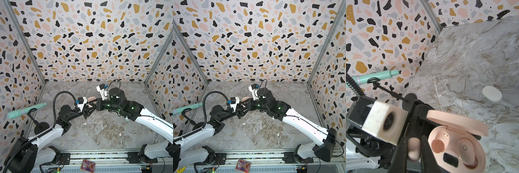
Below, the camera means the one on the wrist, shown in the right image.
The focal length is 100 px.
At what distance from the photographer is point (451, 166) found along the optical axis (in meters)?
0.105

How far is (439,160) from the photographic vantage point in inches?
4.34

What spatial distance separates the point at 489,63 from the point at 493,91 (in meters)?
0.131

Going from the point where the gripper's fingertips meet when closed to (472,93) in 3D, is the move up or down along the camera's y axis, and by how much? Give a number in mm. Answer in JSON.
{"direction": "up", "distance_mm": 24}

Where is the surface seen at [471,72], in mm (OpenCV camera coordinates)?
(169, -59, 477)

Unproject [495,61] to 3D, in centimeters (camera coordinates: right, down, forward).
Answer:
(24.7, -9.5, 44.8)

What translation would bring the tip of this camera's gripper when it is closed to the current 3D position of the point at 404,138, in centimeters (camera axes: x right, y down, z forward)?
(-0.6, -0.6, -0.9)

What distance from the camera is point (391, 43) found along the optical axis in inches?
22.26

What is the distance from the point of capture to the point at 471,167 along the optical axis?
0.101 meters

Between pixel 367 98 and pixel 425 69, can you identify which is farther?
pixel 425 69

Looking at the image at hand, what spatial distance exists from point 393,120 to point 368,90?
0.570m

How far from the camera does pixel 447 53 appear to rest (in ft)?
1.992

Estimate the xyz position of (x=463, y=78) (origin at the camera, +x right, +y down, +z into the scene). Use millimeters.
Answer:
(139, -36, 484)

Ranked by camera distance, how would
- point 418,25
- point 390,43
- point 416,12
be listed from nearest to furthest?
point 390,43 < point 416,12 < point 418,25

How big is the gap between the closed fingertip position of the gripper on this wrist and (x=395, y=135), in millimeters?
59

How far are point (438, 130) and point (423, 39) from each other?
2.349 ft

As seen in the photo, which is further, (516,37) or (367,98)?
(516,37)

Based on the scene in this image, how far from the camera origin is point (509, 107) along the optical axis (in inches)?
14.26

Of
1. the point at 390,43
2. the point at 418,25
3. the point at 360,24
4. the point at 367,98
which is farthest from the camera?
the point at 418,25

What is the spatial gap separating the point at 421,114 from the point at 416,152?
67 millimetres

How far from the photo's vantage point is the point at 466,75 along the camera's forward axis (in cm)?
48.3

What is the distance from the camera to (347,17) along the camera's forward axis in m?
0.389

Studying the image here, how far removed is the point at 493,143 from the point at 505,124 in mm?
66

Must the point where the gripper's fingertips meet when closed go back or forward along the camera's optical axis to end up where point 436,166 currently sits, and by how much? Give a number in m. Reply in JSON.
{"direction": "back", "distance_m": 0.031}

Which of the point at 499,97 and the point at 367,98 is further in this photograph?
the point at 499,97

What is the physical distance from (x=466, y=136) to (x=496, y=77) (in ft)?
1.238

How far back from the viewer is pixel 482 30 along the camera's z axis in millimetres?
546
